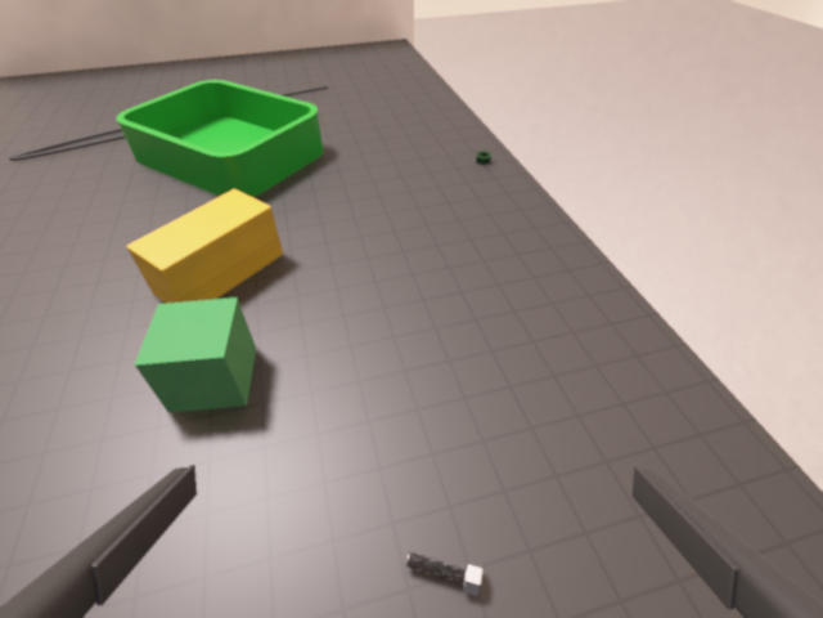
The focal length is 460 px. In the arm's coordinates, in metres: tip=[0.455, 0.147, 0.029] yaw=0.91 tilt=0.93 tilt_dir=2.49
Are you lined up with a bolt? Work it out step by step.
Bolt: at (449, 571)
Going straight down, the gripper lands at: (416, 604)
Gap right in the picture: about 0.011 m
Gap up in the picture: about 0.010 m
Picture right, in the arm's axes = (cos(yaw), sin(yaw)) = (cos(0.91), sin(0.91)) = (0.614, 0.790)
Picture up, in the arm's axes = (-sin(yaw), cos(yaw)) = (-0.790, 0.614)
Move = gap right * picture right + gap up * picture up = 0.011 * (0.614, 0.790) + 0.010 * (-0.790, 0.614) = (-0.001, 0.015) m
Goal = tip + move = (0.455, 0.147) + (-0.001, 0.015) = (0.454, 0.162) m
Distance to move = sqrt((-0.001)^2 + 0.015^2) = 0.015 m
Lined up (within 0.02 m)? 0.015 < 0.02, so yes
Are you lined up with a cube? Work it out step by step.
Cube: at (198, 355)
Going straight down, the gripper lands at: (416, 604)
Gap right in the picture: about -0.099 m
Gap up in the picture: about 0.088 m
Picture right, in the arm's axes = (cos(yaw), sin(yaw)) = (cos(0.91), sin(0.91)) = (0.614, 0.790)
Picture up, in the arm's axes = (-sin(yaw), cos(yaw)) = (-0.790, 0.614)
Move = gap right * picture right + gap up * picture up = -0.099 * (0.614, 0.790) + 0.088 * (-0.790, 0.614) = (-0.130, -0.024) m
Goal = tip + move = (0.455, 0.147) + (-0.130, -0.024) = (0.325, 0.123) m
Distance to move = sqrt((-0.130)^2 + (-0.024)^2) = 0.132 m
Lined up (within 0.02 m)? 0.132 >= 0.02, so no
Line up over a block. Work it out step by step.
Block: at (208, 249)
Going straight down, the gripper lands at: (416, 604)
Gap right in the picture: about -0.122 m
Gap up in the picture: about 0.171 m
Picture right, in the arm's axes = (cos(yaw), sin(yaw)) = (cos(0.91), sin(0.91)) = (0.614, 0.790)
Picture up, in the arm's axes = (-sin(yaw), cos(yaw)) = (-0.790, 0.614)
Move = gap right * picture right + gap up * picture up = -0.122 * (0.614, 0.790) + 0.171 * (-0.790, 0.614) = (-0.210, 0.009) m
Goal = tip + move = (0.455, 0.147) + (-0.210, 0.009) = (0.245, 0.156) m
Distance to move = sqrt((-0.210)^2 + 0.009^2) = 0.210 m
Already lined up (within 0.02 m)? 0.210 >= 0.02, so no
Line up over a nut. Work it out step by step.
Nut: at (482, 157)
Going straight down, the gripper lands at: (416, 604)
Gap right in the picture: about 0.057 m
Gap up in the picture: about 0.336 m
Picture right, in the arm's axes = (cos(yaw), sin(yaw)) = (cos(0.91), sin(0.91)) = (0.614, 0.790)
Picture up, in the arm's axes = (-sin(yaw), cos(yaw)) = (-0.790, 0.614)
Move = gap right * picture right + gap up * picture up = 0.057 * (0.614, 0.790) + 0.336 * (-0.790, 0.614) = (-0.230, 0.251) m
Goal = tip + move = (0.455, 0.147) + (-0.230, 0.251) = (0.225, 0.398) m
Distance to move = sqrt((-0.230)^2 + 0.251^2) = 0.340 m
Already lined up (within 0.02 m)? 0.340 >= 0.02, so no
